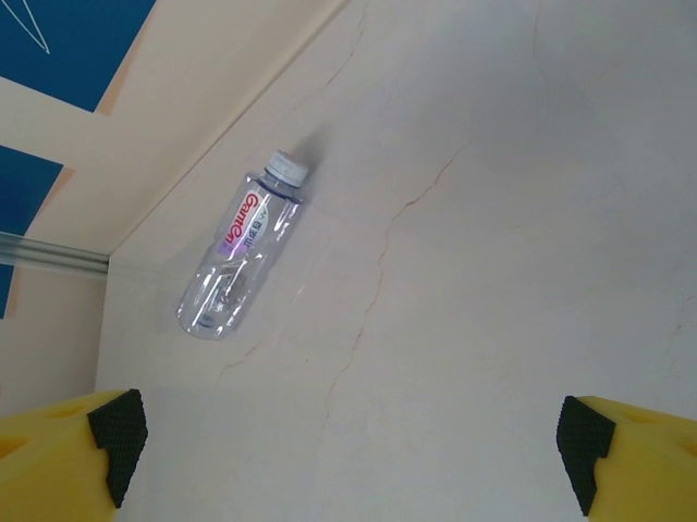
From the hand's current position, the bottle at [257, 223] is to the left.
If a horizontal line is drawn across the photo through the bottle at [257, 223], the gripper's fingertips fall below it.
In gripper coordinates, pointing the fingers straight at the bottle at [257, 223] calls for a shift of 0.08m to the left and 0.06m down.
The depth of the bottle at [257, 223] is 0.35m.
